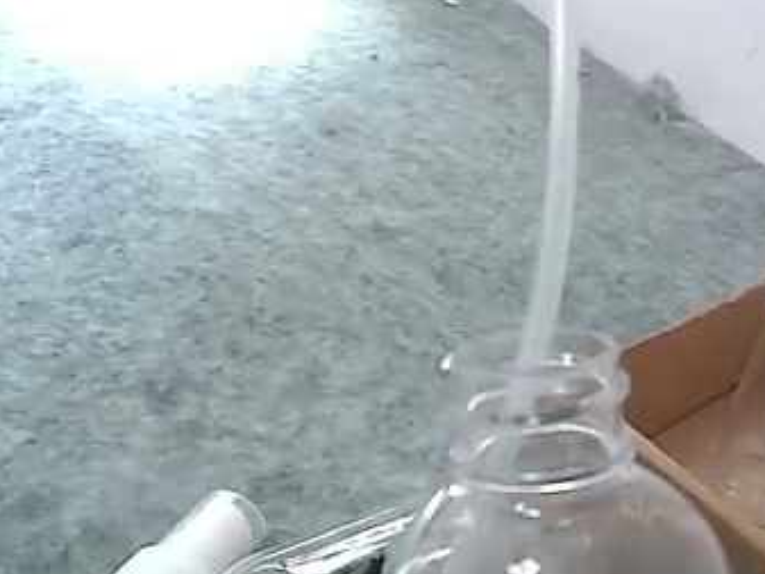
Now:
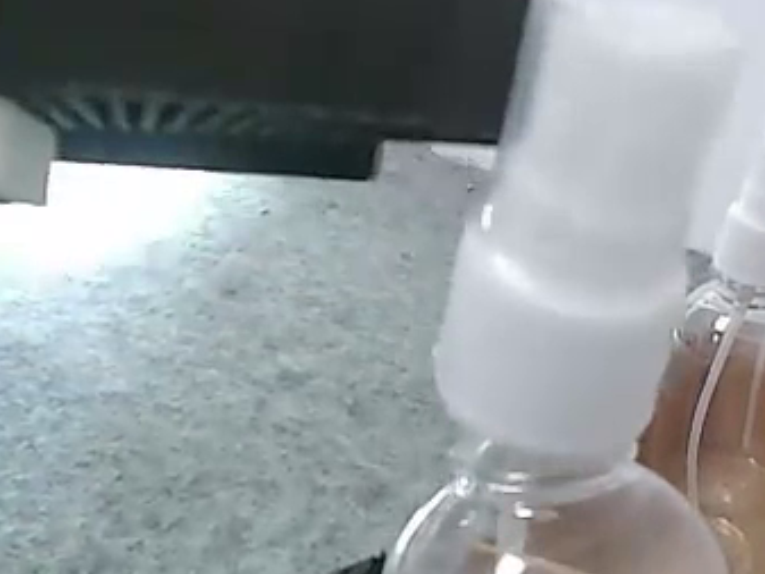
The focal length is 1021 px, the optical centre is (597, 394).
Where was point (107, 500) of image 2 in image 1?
[191, 318]
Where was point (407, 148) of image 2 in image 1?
[523, 23]
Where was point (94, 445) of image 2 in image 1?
[182, 262]
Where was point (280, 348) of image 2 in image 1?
[374, 198]
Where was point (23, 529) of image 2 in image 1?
[107, 332]
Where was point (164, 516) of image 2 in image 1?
[245, 346]
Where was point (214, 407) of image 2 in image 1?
[305, 246]
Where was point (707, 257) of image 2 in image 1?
out of view
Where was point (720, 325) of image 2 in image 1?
out of view
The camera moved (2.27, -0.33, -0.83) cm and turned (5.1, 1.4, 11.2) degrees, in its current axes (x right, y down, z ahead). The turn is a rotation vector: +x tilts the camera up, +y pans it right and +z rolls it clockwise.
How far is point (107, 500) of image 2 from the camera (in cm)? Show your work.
Same point in image 1: (191, 318)
Lens distortion: small
Without the rotation = (191, 318) rotated by (-5.1, -1.4, -11.2) degrees = (163, 492)
Parallax in x = 163 - 107 = 56 px
Pixels from centre = 163 - 597 = -434 px
Depth = (focal length * move right - pixels from centre * move ahead) / parallax = (1021 * 2.27 - (-434) * (-0.83)) / 56 = (2317.67 - 360.22) / 56 = 1957.45 / 56 = 35.0 cm
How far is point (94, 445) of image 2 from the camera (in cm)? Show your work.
Same point in image 1: (182, 262)
Lens distortion: small
Without the rotation = (182, 262) rotated by (-5.1, -1.4, -11.2) degrees = (145, 438)
Parallax in x = 145 - 94 = 51 px
Pixels from centre = 145 - 597 = -452 px
Depth = (focal length * move right - pixels from centre * move ahead) / parallax = (1021 * 2.27 - (-452) * (-0.83)) / 51 = (2317.67 - 375.16) / 51 = 1942.51 / 51 = 38.1 cm
